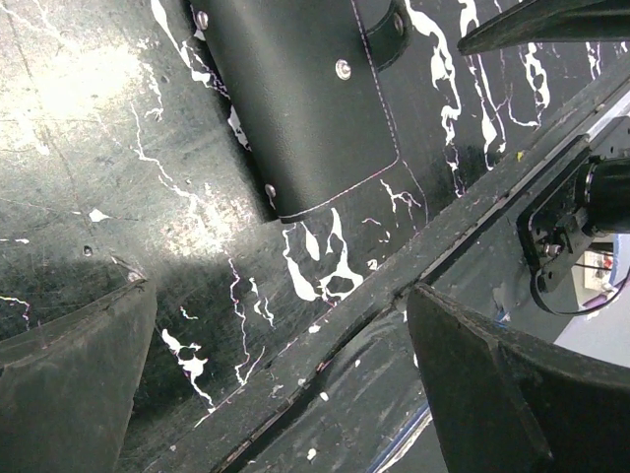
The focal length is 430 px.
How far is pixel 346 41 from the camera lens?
7.51 inches

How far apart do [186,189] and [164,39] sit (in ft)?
0.20

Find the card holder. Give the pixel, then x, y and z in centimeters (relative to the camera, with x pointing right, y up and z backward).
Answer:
(300, 99), at (-0.6, 5.7, -17.8)

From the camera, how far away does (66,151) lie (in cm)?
14.5

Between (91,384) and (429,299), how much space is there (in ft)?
0.31

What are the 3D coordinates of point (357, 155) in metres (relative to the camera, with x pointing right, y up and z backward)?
(0.019, 0.037, -0.197)

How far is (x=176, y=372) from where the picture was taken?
173 millimetres

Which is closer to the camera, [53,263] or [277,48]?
[53,263]

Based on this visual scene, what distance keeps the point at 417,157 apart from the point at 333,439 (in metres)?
0.17

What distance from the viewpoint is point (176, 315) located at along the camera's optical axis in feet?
0.56

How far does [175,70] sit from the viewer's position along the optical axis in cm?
16.8

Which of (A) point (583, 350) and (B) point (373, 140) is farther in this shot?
(A) point (583, 350)

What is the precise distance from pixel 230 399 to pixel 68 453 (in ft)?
0.37

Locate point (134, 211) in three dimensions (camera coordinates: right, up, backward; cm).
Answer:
(-7.0, 1.0, -16.0)

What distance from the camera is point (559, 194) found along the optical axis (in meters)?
0.35

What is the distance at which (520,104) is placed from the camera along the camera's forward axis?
319 mm

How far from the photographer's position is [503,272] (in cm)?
31.9

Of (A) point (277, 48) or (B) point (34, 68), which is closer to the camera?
(B) point (34, 68)
